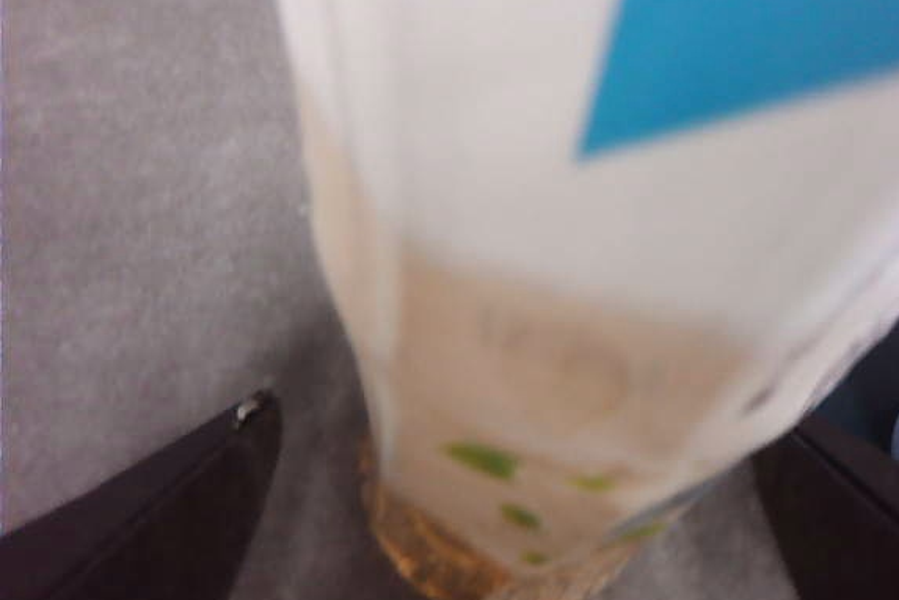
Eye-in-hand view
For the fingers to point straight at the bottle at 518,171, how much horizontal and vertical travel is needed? Left 0.1 centimetres, up 5.7 centimetres
